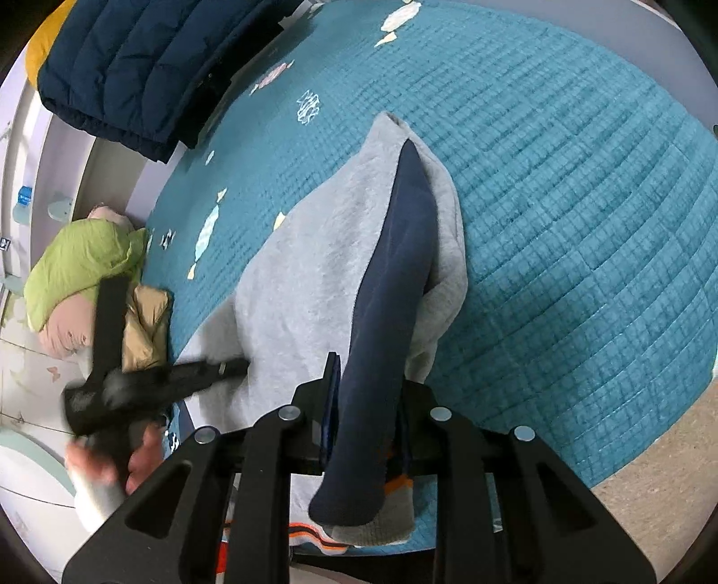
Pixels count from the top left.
Does the gap between the lens and the teal quilt located at column 561, row 202 exceed 6cm?
Answer: yes
Tell me the distance from the viewpoint to the surface at column 475, row 163. In centimeters, please.
Answer: around 17.1cm
In three-dimensional space, how far apart are the grey sweatshirt located at column 314, row 270 and the surface at column 454, row 236, in centimeters?
Answer: around 11.2cm
